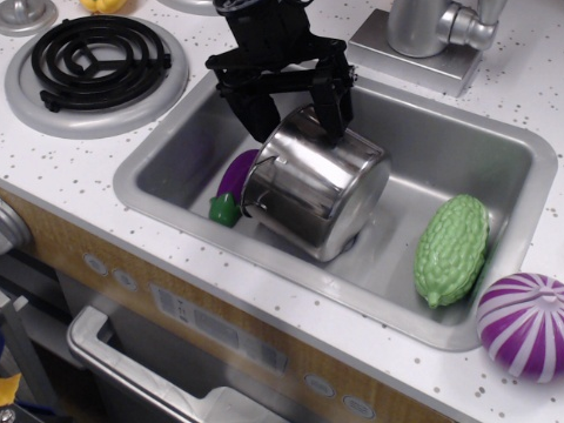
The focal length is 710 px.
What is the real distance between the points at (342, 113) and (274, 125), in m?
0.06
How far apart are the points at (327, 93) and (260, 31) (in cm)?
5.5
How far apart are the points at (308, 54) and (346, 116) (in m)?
0.06
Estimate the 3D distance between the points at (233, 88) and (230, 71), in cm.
1.4
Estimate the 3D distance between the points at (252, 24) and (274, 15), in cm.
1.5
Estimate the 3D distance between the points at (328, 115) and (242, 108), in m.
0.06
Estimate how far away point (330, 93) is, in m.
0.43
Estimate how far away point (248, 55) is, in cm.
44.5
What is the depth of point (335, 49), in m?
0.43
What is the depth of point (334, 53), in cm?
42.3
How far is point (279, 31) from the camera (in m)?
0.43
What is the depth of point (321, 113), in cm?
44.8
